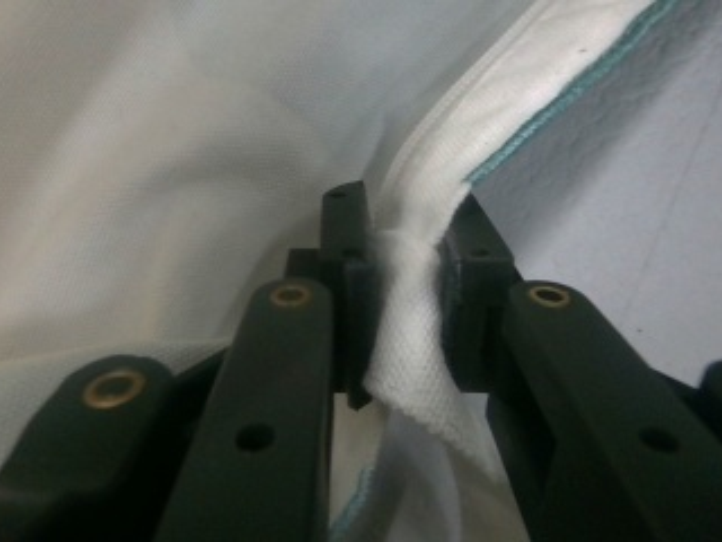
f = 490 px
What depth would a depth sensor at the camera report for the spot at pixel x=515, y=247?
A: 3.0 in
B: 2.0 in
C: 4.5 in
C
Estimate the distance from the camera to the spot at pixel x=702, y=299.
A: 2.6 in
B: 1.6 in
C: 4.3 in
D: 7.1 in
C
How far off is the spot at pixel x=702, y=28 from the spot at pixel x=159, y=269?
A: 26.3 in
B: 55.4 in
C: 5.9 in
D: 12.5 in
C
